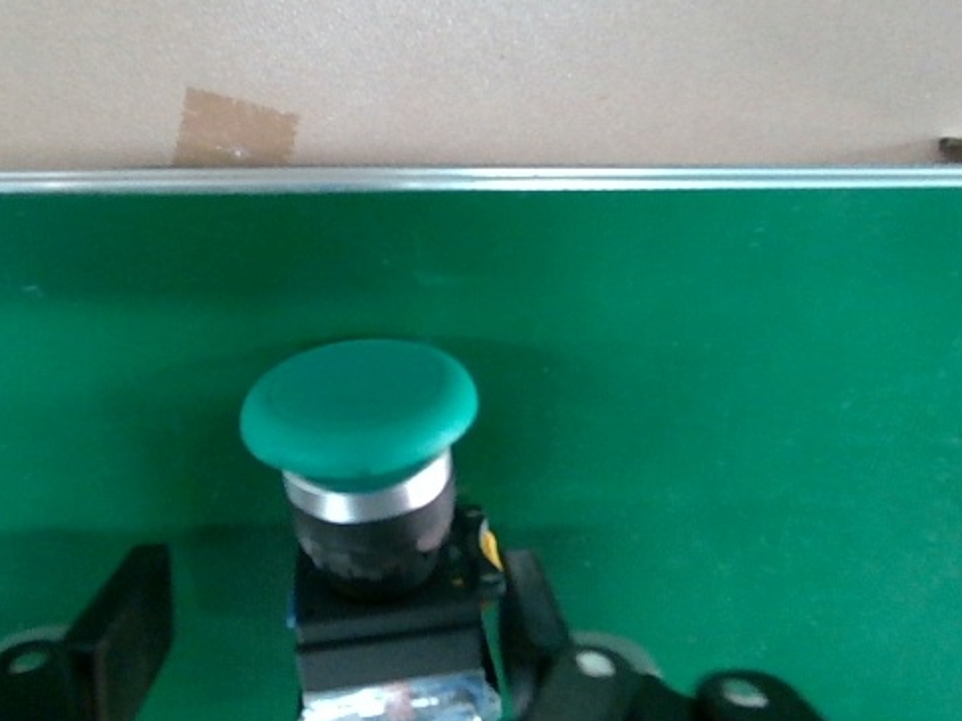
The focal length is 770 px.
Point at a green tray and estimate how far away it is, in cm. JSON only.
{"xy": [746, 432], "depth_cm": 15.1}
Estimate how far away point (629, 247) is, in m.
0.139
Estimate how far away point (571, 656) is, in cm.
11.3
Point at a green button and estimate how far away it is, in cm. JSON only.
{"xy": [348, 416], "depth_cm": 12.1}
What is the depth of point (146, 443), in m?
0.146
